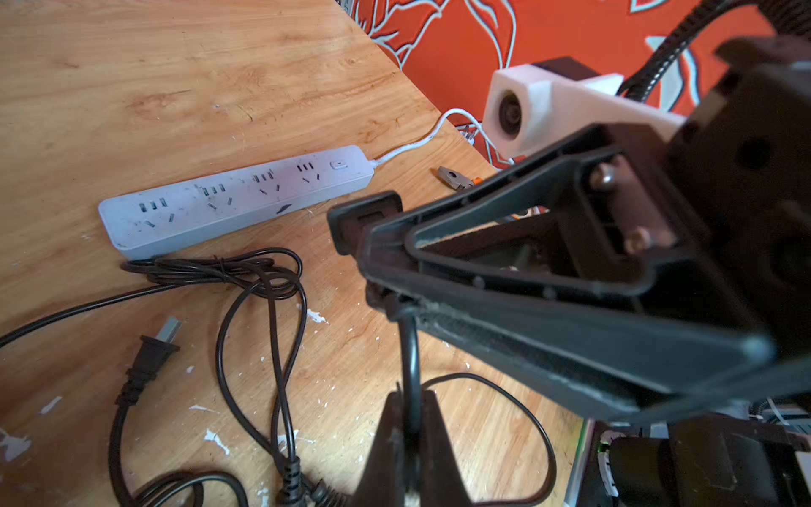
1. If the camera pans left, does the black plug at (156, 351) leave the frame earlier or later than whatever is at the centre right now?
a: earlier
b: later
b
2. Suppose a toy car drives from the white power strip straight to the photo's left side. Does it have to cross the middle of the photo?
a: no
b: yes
a
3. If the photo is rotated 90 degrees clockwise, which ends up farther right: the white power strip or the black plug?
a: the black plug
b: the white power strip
b
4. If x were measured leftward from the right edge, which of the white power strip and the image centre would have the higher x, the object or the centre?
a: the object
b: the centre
a
